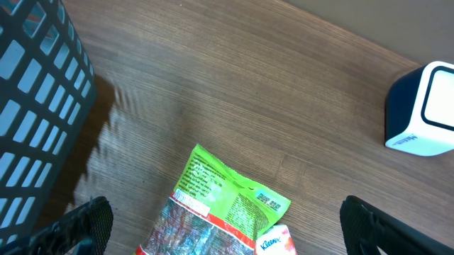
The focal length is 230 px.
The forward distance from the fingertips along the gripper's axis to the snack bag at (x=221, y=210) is 12.9 cm.
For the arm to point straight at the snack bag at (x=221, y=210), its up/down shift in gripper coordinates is 13.3 cm down.
